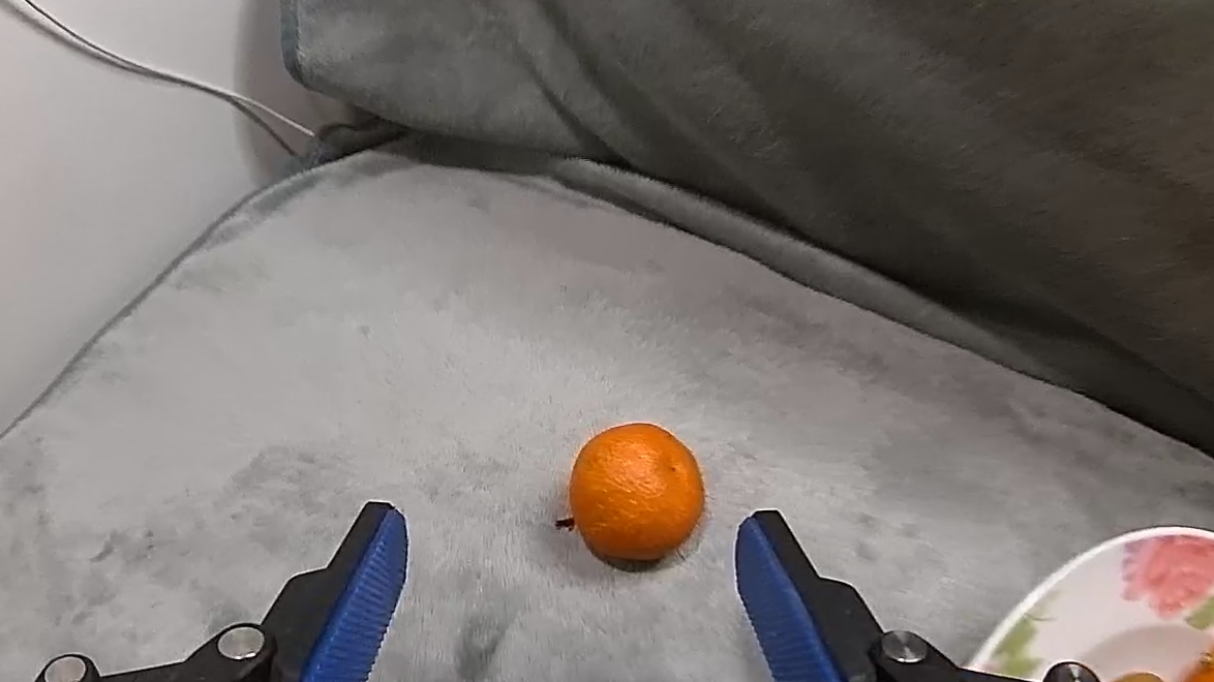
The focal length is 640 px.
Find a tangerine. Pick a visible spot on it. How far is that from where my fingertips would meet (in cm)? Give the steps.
Where the fingertips would meet: pixel (570, 530), depth ≈ 12.9 cm
Tangerine: pixel (634, 491), depth ≈ 15.8 cm
Ahead = object depth - fingertip depth = 15.8 - 12.9 = 2.9 cm
Right of the fingertips ≈ 1.6 cm
Down from the fingertips ≈ -0.2 cm
Total distance = √(ahead² + right² + down²) = √(2.9² + 1.6² + (-0.2)²) = 3.3 cm
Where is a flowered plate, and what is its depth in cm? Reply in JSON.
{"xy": [1080, 581], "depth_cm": 11.3}
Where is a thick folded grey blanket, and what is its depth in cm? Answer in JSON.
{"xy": [819, 14], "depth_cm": 16.1}
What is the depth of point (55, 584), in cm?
18.2
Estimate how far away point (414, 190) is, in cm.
31.7
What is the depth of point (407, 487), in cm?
20.0
